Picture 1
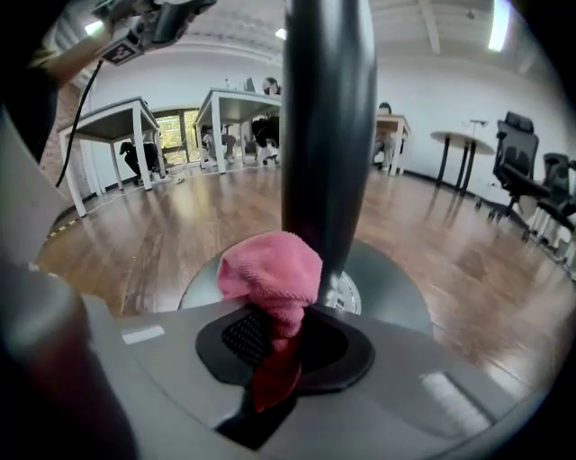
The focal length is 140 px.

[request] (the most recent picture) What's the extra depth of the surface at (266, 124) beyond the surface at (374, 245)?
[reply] Depth difference is 3.9 ft.
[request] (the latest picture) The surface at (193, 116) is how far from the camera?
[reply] It's roughly 7.0 ft from the lens.
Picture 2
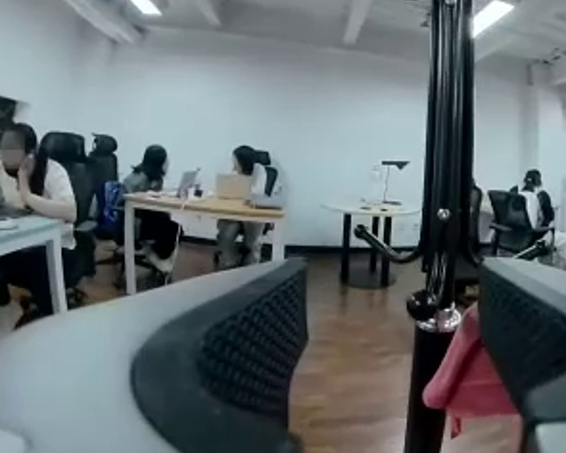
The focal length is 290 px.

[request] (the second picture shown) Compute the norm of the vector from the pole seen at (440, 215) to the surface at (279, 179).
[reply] Around 10.9 ft.
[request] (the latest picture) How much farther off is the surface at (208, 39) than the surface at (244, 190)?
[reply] Just about 2.3 ft.
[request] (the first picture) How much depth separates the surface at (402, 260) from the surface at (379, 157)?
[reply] The surface at (379, 157) sits 6.5 ft further back.
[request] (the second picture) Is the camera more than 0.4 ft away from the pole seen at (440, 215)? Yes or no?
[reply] Yes.
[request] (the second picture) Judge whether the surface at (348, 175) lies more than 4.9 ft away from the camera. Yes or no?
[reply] Yes.
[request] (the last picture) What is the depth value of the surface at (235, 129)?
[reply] Maybe 11.3 ft.
